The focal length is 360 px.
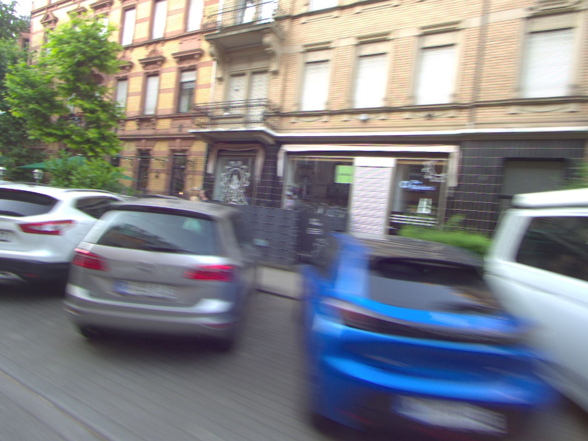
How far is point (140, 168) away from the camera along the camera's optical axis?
1824cm

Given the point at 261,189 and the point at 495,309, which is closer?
the point at 495,309

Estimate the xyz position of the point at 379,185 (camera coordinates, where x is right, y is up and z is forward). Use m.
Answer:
(2.83, 1.12, 12.06)

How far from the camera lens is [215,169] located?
15270 mm

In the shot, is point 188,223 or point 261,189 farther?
point 261,189

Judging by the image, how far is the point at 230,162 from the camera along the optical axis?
48.8 ft

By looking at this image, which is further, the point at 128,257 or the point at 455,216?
the point at 455,216

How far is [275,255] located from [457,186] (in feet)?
18.9

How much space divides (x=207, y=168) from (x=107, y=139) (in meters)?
4.23

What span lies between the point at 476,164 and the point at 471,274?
8.97m

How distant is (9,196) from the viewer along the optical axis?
5.04 m

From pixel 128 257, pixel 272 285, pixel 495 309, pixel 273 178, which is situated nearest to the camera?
pixel 495 309

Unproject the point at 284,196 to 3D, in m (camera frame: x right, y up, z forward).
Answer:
(-0.34, 0.86, 13.81)

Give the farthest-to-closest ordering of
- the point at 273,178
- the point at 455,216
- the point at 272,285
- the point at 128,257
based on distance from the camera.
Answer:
the point at 273,178 > the point at 455,216 > the point at 272,285 > the point at 128,257

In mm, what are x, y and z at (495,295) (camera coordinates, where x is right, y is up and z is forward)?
(1441, -517, 2610)

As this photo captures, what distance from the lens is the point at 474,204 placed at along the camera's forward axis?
10549mm

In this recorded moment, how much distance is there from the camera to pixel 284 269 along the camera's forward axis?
9676 millimetres

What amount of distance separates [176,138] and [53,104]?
188 inches

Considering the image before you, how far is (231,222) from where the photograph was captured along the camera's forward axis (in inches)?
170

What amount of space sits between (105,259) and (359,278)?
2.34 meters

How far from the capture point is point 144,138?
17688mm

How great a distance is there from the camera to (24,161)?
58.3 ft

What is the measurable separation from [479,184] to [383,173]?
2874mm
